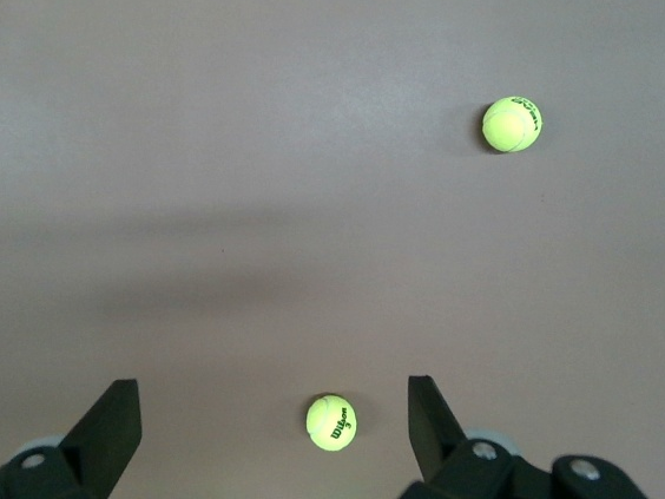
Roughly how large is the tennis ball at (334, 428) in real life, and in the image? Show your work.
Real size: about 6.7 cm
Endpoints: (319, 398), (343, 446)
Size in the image = sqrt((343 - 319)^2 + (446 - 398)^2) = 54 px
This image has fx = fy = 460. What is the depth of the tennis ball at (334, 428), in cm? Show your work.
Distance = focal length * real size / size in the image = 460 * 6.7 / 54 = 57.1 cm
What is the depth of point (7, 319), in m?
0.632
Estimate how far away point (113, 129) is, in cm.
59.0
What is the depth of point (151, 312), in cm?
62.9
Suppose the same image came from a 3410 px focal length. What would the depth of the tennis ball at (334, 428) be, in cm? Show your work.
Distance = focal length * real size / size in the image = 3410 * 6.7 / 54 = 423.1 cm
